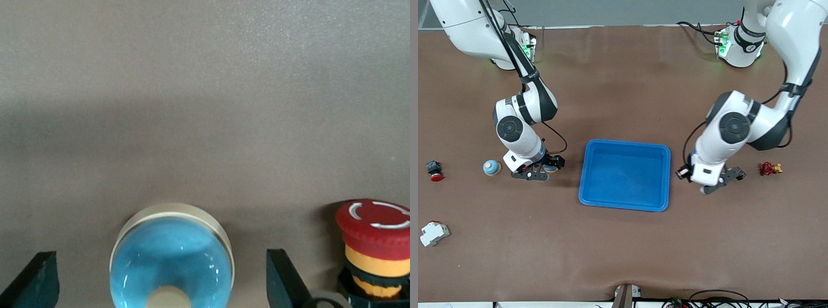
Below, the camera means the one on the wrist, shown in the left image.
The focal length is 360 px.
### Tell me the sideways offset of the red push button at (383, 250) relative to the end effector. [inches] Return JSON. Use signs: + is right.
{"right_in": 3.8}

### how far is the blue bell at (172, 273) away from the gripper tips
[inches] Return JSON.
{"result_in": 0.4}

